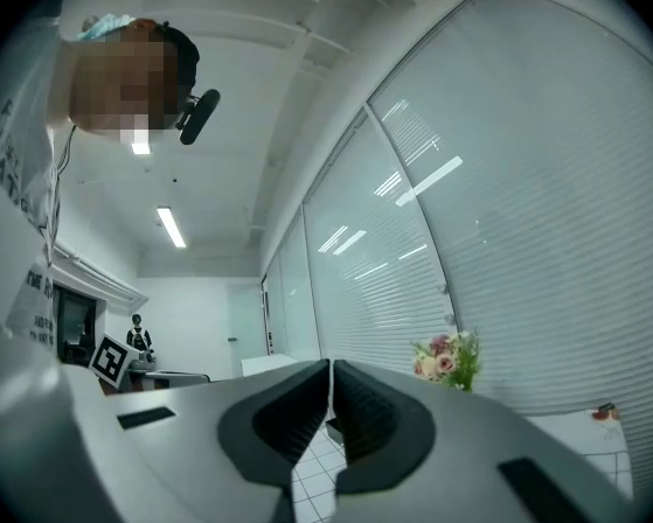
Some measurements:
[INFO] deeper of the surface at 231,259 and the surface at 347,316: The surface at 231,259.
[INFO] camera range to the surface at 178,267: 3.57 meters.
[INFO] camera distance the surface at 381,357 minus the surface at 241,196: -2.17 meters.
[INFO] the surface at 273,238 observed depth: 2.86 meters.
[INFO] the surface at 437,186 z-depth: 0.58 meters.
